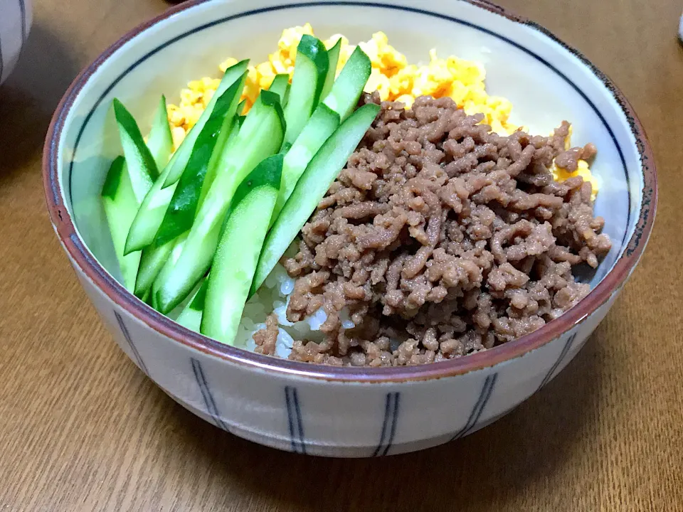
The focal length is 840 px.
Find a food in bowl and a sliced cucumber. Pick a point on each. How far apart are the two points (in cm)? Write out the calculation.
Food in bowl: pixel (351, 208), depth: about 20.4 cm
Sliced cucumber: pixel (221, 197), depth: about 21.2 cm
Offset across the image: about 3.3 cm
Depth offset = 21.2 - 20.4 = 0.8 cm
Total distance = sqrt(offset across the image^2 + depth offset^2) = sqrt(3.3^2 + 0.8^2) = 3.4 cm
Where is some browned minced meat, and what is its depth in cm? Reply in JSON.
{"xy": [442, 240], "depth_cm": 19.5}
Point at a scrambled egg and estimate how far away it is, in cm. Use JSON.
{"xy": [381, 80], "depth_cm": 24.1}
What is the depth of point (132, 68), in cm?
22.3
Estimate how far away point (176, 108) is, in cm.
24.3
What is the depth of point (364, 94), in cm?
23.4
